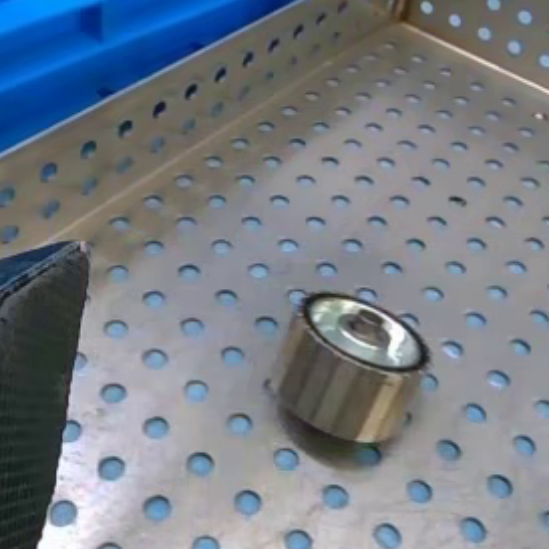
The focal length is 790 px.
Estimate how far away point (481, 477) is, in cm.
20.3
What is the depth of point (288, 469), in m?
0.199
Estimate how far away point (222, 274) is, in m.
0.245
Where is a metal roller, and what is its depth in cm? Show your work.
Location: (350, 362)
Opposite edges: (286, 344), (413, 395)
Apparent size = sqrt((413 - 286)^2 + (395 - 344)^2) = 137 px
Physical size ≈ 3.4 cm
Depth = focal length * physical size / apparent size = 790 * 3.4 / 137 = 19.6 cm
